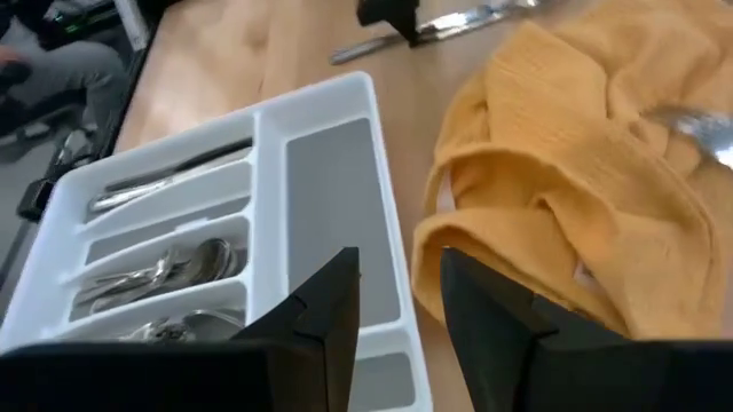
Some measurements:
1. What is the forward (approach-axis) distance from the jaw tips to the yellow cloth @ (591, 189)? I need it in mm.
Still 107 mm.
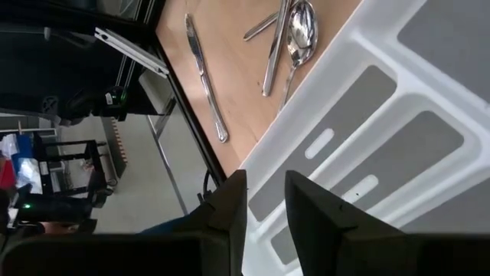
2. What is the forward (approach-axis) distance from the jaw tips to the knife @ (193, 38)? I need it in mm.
Still 352 mm.
